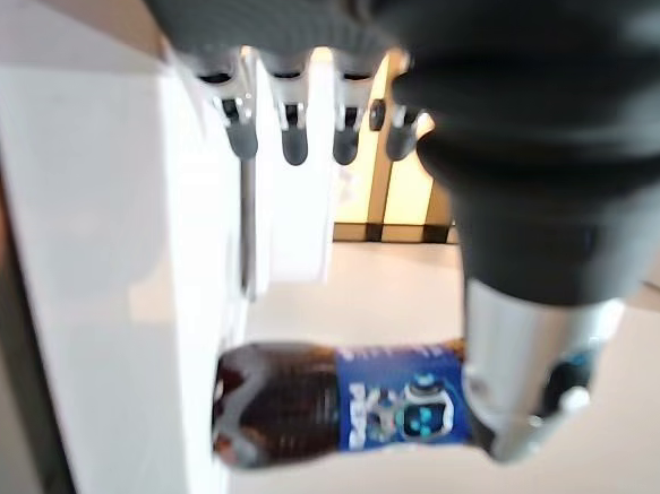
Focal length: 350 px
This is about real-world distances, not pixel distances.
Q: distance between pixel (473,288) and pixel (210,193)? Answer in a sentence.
The distance is about 0.134 m.

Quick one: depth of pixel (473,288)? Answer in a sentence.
That's 0.091 m.

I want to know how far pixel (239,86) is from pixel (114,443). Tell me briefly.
approx 0.129 m

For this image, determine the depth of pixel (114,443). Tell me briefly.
Roughly 0.121 m.

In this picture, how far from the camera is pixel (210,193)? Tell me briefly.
Around 0.177 m.

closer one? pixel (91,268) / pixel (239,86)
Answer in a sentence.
Pixel (91,268) is closer to the camera.

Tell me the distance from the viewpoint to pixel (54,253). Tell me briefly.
0.088 m, roughly.

